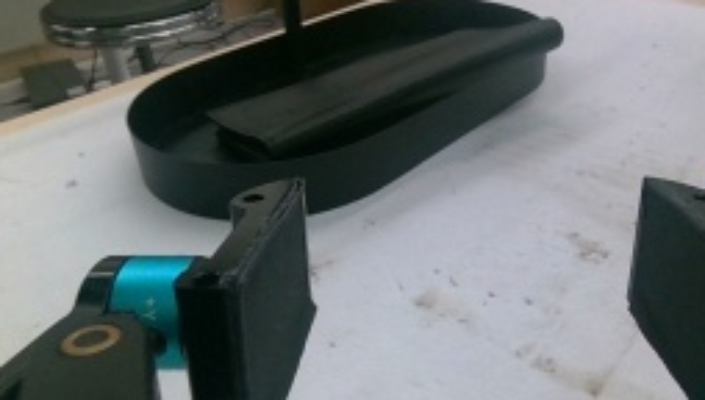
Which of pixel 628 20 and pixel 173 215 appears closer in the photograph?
pixel 173 215

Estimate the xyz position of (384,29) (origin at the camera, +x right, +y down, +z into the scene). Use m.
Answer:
(0.026, -0.134, 0.479)

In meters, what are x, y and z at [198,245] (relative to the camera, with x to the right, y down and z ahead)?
(-0.067, 0.020, 0.274)

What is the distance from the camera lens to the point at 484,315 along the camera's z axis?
0.22 m

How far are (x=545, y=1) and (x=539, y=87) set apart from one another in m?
0.22

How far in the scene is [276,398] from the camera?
87 mm

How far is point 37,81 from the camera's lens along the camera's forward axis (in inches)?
86.30

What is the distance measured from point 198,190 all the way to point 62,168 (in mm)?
111

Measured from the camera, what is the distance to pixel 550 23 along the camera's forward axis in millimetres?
341

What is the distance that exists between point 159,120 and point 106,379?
314mm

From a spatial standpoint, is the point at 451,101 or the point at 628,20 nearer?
the point at 451,101

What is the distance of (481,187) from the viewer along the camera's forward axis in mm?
293

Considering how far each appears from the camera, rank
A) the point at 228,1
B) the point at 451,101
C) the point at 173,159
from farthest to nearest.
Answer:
the point at 228,1 > the point at 451,101 > the point at 173,159

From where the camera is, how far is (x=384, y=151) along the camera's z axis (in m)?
0.29

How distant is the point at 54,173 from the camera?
1.127 ft

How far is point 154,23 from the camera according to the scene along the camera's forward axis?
1.10 m

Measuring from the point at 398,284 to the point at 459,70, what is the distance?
13.5 centimetres

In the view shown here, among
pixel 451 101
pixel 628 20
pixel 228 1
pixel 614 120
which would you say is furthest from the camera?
pixel 228 1

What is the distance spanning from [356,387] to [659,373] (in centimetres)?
10.0

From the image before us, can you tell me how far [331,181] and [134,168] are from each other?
4.91 inches

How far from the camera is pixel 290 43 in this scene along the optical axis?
16.28 inches

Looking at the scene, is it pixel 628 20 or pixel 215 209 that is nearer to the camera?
pixel 215 209

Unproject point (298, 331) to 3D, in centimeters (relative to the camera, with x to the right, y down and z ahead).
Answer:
(-0.8, 2.1, 9.8)
